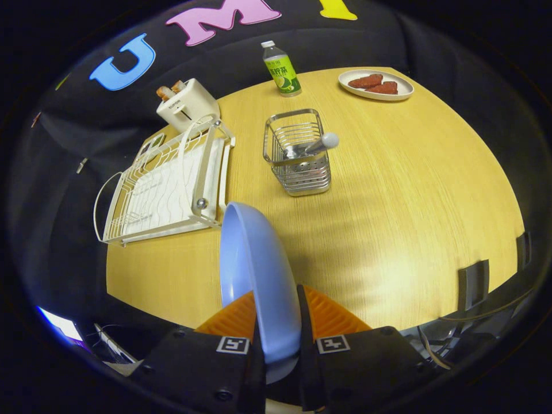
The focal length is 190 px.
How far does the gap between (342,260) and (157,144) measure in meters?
0.713

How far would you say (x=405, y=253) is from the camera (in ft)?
0.603

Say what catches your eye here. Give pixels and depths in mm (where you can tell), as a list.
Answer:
- toaster (187, 103): 364 mm
- blue plate (257, 276)
- wooden table (401, 195): 217 mm
- green bottle (280, 69)
- wire basket (298, 152)
- white dish rack (165, 184): 412 mm

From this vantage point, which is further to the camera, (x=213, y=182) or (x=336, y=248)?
(x=213, y=182)

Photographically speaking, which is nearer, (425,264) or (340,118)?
(425,264)

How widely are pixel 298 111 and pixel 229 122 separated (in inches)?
11.76

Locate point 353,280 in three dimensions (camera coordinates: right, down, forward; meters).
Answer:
(0.091, 0.100, 0.194)

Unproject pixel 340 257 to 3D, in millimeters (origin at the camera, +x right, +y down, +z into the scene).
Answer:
(78, 70, 214)

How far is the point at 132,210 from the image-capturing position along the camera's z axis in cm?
44.0

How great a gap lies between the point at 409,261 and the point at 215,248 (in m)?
0.282

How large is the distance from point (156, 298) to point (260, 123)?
500 mm

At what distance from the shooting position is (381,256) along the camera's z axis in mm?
195

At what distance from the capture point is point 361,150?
0.887ft

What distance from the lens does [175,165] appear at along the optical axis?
42.7 cm

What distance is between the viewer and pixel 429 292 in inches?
5.77

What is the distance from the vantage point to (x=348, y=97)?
1.132 ft

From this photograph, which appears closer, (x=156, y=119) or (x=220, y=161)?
(x=220, y=161)

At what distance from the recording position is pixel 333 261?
215 millimetres
